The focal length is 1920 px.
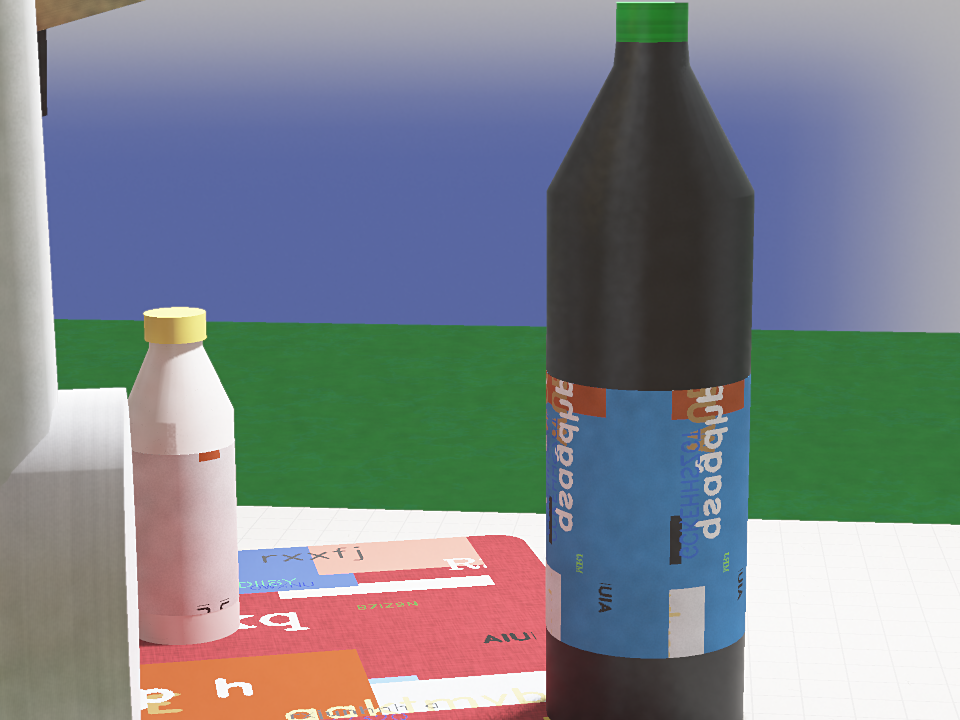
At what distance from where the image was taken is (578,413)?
0.80 m

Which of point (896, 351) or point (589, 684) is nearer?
point (589, 684)

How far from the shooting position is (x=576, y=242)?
2.589 feet

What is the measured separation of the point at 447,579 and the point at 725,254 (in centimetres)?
33.2

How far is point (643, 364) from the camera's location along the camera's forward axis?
784mm

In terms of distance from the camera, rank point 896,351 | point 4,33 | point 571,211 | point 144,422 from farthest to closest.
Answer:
point 896,351
point 144,422
point 571,211
point 4,33

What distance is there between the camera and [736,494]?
32.02 inches

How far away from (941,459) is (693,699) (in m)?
3.14

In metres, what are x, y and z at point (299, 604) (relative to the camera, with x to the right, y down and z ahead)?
(-0.095, 0.128, 1.008)

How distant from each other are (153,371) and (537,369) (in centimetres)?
384.6

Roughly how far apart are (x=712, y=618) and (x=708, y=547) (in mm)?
32

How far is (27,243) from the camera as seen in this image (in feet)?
1.51

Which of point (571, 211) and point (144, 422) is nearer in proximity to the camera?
point (571, 211)

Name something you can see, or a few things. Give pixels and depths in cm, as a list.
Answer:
- bottle (183,486): 93.2 cm

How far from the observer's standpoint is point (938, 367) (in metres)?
4.76

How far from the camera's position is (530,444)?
156.91 inches

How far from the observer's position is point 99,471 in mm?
471

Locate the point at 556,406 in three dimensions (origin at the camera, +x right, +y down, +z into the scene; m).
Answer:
(0.032, 0.020, 0.814)
